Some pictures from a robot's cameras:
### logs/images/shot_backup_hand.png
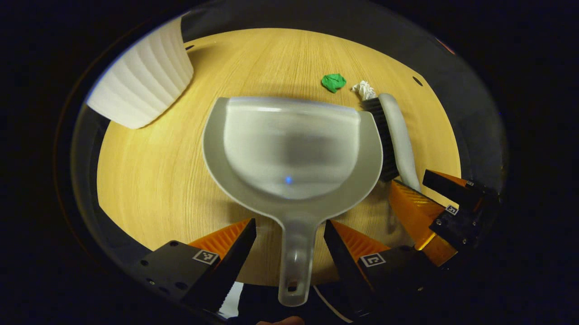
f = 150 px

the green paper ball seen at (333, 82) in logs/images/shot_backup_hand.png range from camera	9 inches
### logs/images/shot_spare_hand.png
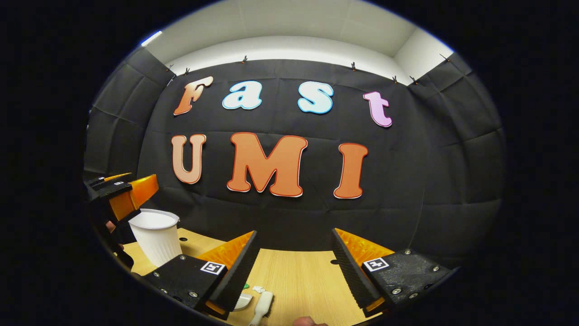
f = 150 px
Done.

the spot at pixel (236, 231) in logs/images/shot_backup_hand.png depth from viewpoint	4 inches
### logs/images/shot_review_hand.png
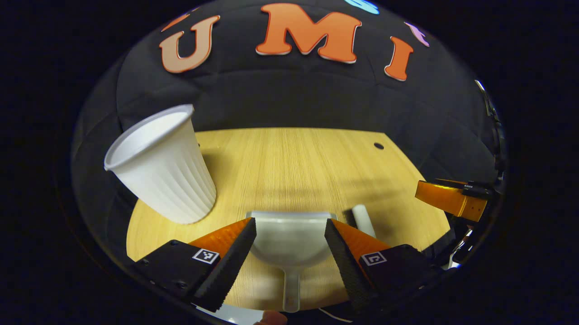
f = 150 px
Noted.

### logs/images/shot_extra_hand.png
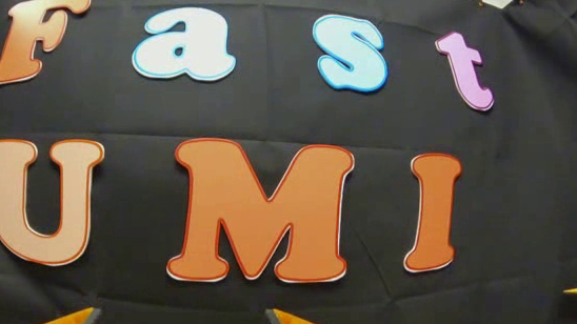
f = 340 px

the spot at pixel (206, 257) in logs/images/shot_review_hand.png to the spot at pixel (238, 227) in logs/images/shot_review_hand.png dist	2 inches
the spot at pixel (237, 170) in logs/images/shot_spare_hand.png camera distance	28 inches
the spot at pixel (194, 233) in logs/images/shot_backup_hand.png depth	6 inches
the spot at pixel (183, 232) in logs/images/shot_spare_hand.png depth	28 inches
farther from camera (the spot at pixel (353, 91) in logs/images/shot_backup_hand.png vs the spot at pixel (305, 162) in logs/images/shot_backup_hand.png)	The spot at pixel (353, 91) in logs/images/shot_backup_hand.png
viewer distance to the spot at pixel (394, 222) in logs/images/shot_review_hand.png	9 inches
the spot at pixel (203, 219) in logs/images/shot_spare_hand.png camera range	29 inches
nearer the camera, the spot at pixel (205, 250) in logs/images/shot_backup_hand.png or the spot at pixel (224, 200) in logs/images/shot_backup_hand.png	The spot at pixel (205, 250) in logs/images/shot_backup_hand.png
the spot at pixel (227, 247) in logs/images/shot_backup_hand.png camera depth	3 inches
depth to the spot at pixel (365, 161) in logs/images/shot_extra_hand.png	22 inches
